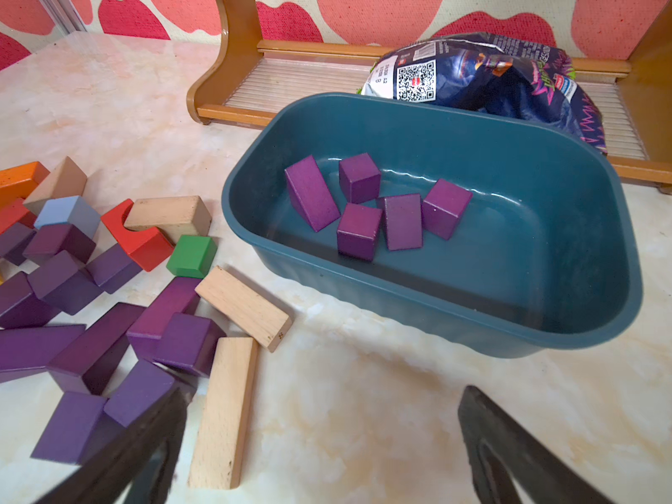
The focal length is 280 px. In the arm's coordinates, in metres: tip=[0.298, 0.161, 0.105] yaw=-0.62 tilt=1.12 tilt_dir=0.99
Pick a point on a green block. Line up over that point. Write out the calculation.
Green block: pixel (193, 256)
Spot straight below the gripper: (332, 435)
Error right in the picture ~ -0.111 m
Error up in the picture ~ 0.115 m
Picture right, in the arm's axes = (cos(yaw), sin(yaw)) = (cos(-0.62), sin(-0.62)) = (0.814, -0.581)
Picture up, in the arm's axes = (-sin(yaw), cos(yaw)) = (0.581, 0.814)
Move = error right * picture right + error up * picture up = -0.111 * (0.814, -0.581) + 0.115 * (0.581, 0.814) = (-0.024, 0.158) m
Goal = tip + move = (0.298, 0.161) + (-0.024, 0.158) = (0.274, 0.319) m
Length of the move = sqrt((-0.024)**2 + 0.158**2) = 0.160 m
Lined up already (within 0.02 m)? 0.160 >= 0.02, so no
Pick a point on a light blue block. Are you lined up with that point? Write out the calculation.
Light blue block: pixel (67, 212)
Spot straight below the gripper: (332, 435)
Error right in the picture ~ -0.233 m
Error up in the picture ~ 0.154 m
Picture right, in the arm's axes = (cos(yaw), sin(yaw)) = (cos(-0.62), sin(-0.62)) = (0.814, -0.581)
Picture up, in the arm's axes = (-sin(yaw), cos(yaw)) = (0.581, 0.814)
Move = error right * picture right + error up * picture up = -0.233 * (0.814, -0.581) + 0.154 * (0.581, 0.814) = (-0.100, 0.261) m
Goal = tip + move = (0.298, 0.161) + (-0.100, 0.261) = (0.198, 0.422) m
Length of the move = sqrt((-0.100)**2 + 0.261**2) = 0.280 m
Lined up (within 0.02 m)? 0.280 >= 0.02, so no
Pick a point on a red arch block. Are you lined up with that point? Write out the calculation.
Red arch block: pixel (140, 244)
Spot straight below the gripper: (332, 435)
Error right in the picture ~ -0.151 m
Error up in the picture ~ 0.119 m
Picture right, in the arm's axes = (cos(yaw), sin(yaw)) = (cos(-0.62), sin(-0.62)) = (0.814, -0.581)
Picture up, in the arm's axes = (-sin(yaw), cos(yaw)) = (0.581, 0.814)
Move = error right * picture right + error up * picture up = -0.151 * (0.814, -0.581) + 0.119 * (0.581, 0.814) = (-0.054, 0.185) m
Goal = tip + move = (0.298, 0.161) + (-0.054, 0.185) = (0.244, 0.346) m
Length of the move = sqrt((-0.054)**2 + 0.185**2) = 0.193 m
Lined up (within 0.02 m)? 0.193 >= 0.02, so no
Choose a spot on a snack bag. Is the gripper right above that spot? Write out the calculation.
Snack bag: pixel (503, 83)
Spot straight below the gripper: (332, 435)
Error right in the picture ~ 0.150 m
Error up in the picture ~ 0.224 m
Picture right, in the arm's axes = (cos(yaw), sin(yaw)) = (cos(-0.62), sin(-0.62)) = (0.814, -0.581)
Picture up, in the arm's axes = (-sin(yaw), cos(yaw)) = (0.581, 0.814)
Move = error right * picture right + error up * picture up = 0.150 * (0.814, -0.581) + 0.224 * (0.581, 0.814) = (0.252, 0.095) m
Goal = tip + move = (0.298, 0.161) + (0.252, 0.095) = (0.550, 0.256) m
Length of the move = sqrt(0.252**2 + 0.095**2) = 0.269 m
Lined up (within 0.02 m)? 0.269 >= 0.02, so no
